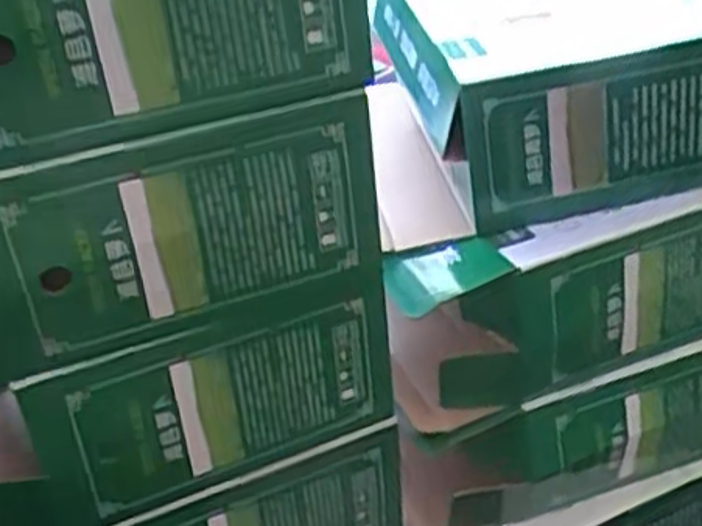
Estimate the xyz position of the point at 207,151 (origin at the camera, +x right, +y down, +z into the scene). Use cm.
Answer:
(-8.9, -7.0, 61.0)

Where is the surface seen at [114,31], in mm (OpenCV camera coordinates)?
(-163, -159, 675)

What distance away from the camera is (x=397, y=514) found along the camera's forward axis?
0.835 meters

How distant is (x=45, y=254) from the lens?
58.2 cm

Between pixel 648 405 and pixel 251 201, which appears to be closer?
pixel 251 201

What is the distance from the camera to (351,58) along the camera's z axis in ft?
2.026

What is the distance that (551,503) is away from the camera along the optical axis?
879mm

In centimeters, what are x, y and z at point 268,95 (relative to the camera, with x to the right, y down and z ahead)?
(-5.1, -10.4, 60.3)

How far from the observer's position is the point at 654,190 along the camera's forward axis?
0.808 metres

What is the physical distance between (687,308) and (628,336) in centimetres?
6.3

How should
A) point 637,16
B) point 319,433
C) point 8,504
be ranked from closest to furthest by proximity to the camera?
1. point 8,504
2. point 319,433
3. point 637,16

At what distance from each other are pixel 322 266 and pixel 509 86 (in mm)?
216

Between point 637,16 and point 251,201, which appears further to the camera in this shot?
point 637,16

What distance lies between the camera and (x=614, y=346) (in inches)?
32.54

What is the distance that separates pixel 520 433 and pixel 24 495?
402 mm

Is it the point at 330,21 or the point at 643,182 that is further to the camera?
the point at 643,182

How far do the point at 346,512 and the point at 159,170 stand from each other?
34.8cm

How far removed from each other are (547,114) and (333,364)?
0.264 m

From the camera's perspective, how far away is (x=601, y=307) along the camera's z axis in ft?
2.617

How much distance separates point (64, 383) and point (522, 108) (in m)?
0.402

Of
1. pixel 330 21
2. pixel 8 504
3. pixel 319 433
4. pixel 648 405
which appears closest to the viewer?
pixel 330 21

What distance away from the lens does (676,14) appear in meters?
1.336

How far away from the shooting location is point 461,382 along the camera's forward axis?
80.4cm
